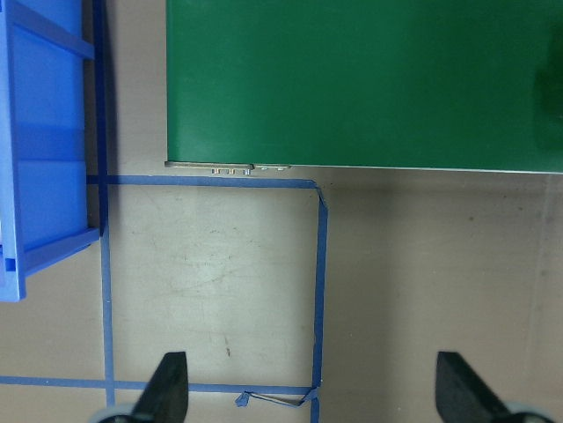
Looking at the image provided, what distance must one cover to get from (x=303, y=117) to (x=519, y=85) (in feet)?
0.63

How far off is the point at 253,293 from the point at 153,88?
24.4cm

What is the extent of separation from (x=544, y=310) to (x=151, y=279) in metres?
0.44

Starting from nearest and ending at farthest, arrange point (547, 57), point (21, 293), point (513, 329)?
point (21, 293) < point (547, 57) < point (513, 329)

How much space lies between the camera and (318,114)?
362 mm

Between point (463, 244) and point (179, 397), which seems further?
point (463, 244)

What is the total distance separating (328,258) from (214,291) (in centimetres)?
13.3

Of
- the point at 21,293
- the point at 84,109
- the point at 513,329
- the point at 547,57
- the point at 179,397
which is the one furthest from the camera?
the point at 513,329

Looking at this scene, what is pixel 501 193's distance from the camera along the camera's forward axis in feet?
1.44

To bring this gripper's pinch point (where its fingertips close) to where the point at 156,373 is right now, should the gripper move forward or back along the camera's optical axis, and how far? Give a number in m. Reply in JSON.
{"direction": "back", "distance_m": 0.032}

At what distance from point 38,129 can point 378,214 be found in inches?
13.19

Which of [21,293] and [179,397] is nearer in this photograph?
[179,397]

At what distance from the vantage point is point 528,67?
0.35 m

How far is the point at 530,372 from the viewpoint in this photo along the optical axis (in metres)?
0.47

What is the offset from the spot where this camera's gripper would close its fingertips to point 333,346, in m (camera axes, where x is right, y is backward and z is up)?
(0.044, -0.304, -0.094)

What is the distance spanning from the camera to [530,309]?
1.494ft

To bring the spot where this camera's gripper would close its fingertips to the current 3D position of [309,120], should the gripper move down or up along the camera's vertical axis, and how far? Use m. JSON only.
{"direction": "up", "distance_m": 0.140}

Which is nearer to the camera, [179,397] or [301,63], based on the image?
[179,397]

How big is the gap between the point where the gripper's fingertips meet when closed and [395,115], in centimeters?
26.2

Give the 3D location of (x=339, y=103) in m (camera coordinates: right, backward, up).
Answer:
(0.050, -0.361, 0.097)

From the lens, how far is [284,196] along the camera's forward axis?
442 mm

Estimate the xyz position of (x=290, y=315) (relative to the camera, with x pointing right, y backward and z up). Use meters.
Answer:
(0.008, -0.460, -0.115)

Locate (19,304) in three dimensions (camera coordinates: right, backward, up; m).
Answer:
(-0.301, -0.463, -0.104)

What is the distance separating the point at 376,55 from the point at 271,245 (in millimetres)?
219

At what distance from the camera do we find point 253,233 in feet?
1.47

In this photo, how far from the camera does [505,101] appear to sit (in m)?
0.36

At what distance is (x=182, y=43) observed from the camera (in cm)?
35.5
